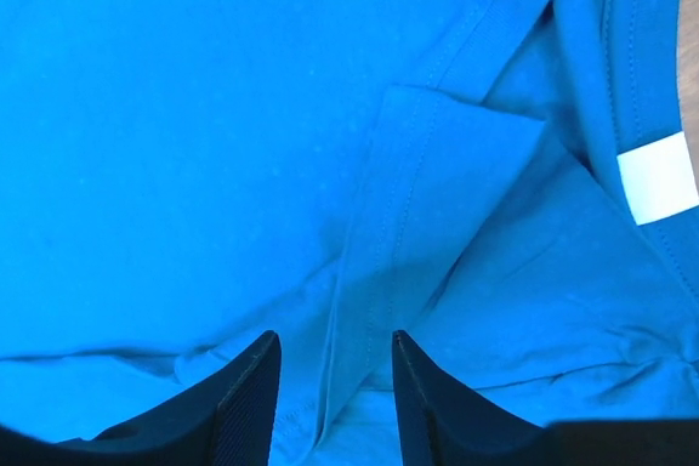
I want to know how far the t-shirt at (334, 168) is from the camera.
18.8 centimeters
